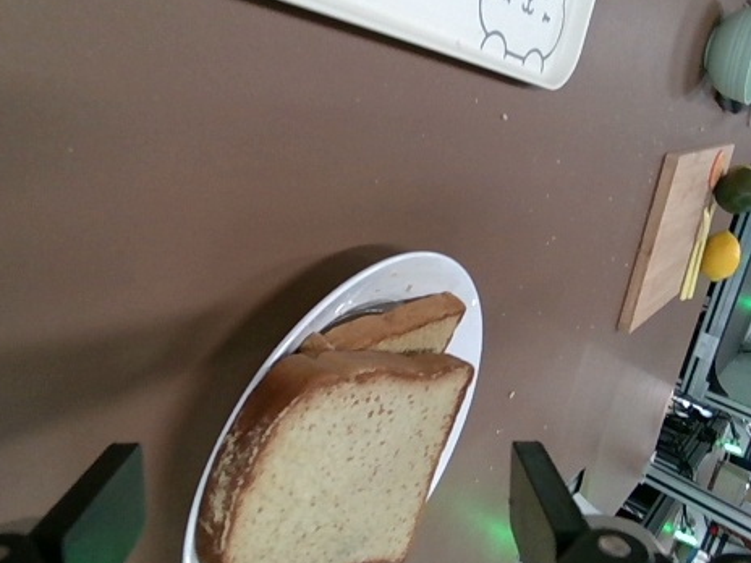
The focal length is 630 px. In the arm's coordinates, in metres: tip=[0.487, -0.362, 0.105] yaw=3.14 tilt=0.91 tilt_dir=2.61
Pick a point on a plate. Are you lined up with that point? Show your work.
Plate: at (411, 275)
Spot straight below the gripper: (116, 299)
Offset right in the picture ≈ 0.140 m
Offset up in the picture ≈ -0.050 m, after correcting for the viewing angle (in raw pixels, the point is above the landing spot)
Picture right, in the arm's axes = (cos(yaw), sin(yaw)) = (cos(3.14), sin(3.14)) = (-1.000, 0.002)
Picture up, in the arm's axes = (-sin(yaw), cos(yaw)) = (-0.002, -1.000)
Move = offset right × picture right + offset up × picture up = 0.140 × (-1.000, 0.002) + (-0.050) × (-0.002, -1.000) = (-0.140, 0.050) m
Goal = tip + move = (0.487, -0.362) + (-0.140, 0.050) = (0.347, -0.312) m
Length of the move = √((-0.140)² + 0.050²) = 0.149 m
Lined up (within 0.02 m)? 0.149 ≥ 0.02, so no
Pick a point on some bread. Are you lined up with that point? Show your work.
Bread: at (332, 447)
Spot straight below the gripper: (116, 299)
Offset right in the picture ≈ 0.050 m
Offset up in the picture ≈ -0.080 m
Picture right, in the arm's axes = (cos(yaw), sin(yaw)) = (cos(3.14), sin(3.14)) = (-1.000, 0.002)
Picture up, in the arm's axes = (-sin(yaw), cos(yaw)) = (-0.002, -1.000)
Move = offset right × picture right + offset up × picture up = 0.050 × (-1.000, 0.002) + (-0.080) × (-0.002, -1.000) = (-0.050, 0.080) m
Goal = tip + move = (0.487, -0.362) + (-0.050, 0.080) = (0.437, -0.282) m
Length of the move = √((-0.050)² + 0.080²) = 0.094 m
Lined up (within 0.02 m)? 0.094 ≥ 0.02, so no
